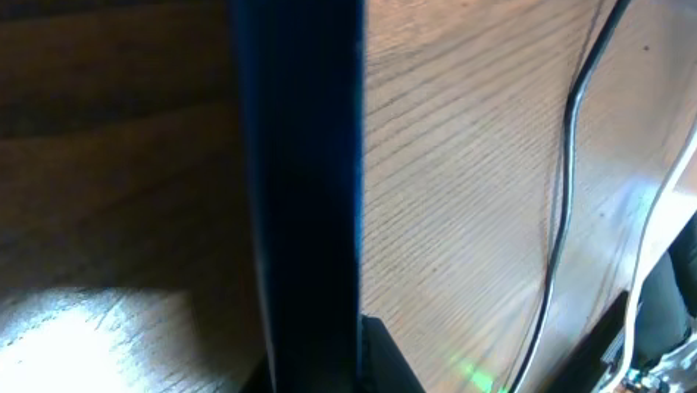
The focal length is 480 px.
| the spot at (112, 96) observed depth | 7.3 centimetres |
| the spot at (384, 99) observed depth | 12.0 centimetres |
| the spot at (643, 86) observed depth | 27.6 centimetres |
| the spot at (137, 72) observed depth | 7.4 centimetres |
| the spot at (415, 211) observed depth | 15.2 centimetres |
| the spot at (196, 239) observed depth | 9.6 centimetres |
